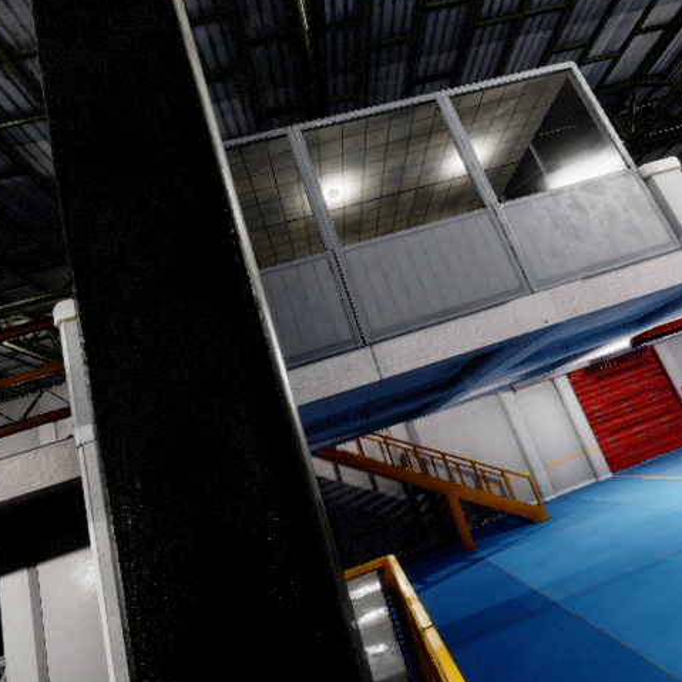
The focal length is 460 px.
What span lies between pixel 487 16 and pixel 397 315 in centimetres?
588

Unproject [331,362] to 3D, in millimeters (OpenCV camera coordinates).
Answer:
(-85, 211, 4795)

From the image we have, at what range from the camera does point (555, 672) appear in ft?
18.4

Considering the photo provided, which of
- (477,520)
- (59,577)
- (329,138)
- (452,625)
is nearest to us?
(329,138)

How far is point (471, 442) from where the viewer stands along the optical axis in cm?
1608

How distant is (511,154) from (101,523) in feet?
25.3

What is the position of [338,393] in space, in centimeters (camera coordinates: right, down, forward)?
(-1, 53, 471)

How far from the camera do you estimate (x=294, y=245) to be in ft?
27.5

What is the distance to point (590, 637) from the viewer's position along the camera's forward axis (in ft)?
20.0

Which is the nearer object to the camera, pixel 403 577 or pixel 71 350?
pixel 403 577

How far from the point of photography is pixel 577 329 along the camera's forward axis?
7178mm

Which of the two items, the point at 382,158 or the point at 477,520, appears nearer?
the point at 382,158

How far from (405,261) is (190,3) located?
14.6 feet

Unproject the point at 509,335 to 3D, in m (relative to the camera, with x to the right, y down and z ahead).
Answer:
(1.84, -0.07, 4.84)

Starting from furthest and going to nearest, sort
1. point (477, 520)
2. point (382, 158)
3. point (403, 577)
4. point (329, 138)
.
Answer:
point (477, 520)
point (382, 158)
point (329, 138)
point (403, 577)

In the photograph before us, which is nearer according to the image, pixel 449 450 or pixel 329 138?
pixel 329 138

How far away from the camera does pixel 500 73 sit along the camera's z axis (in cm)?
842

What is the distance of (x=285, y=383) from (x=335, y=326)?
366cm

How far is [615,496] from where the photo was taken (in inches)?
502

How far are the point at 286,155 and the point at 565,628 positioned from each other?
7737 millimetres

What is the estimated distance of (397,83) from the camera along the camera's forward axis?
8.07 meters

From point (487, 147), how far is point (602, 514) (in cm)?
972

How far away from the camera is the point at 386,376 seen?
4.75m
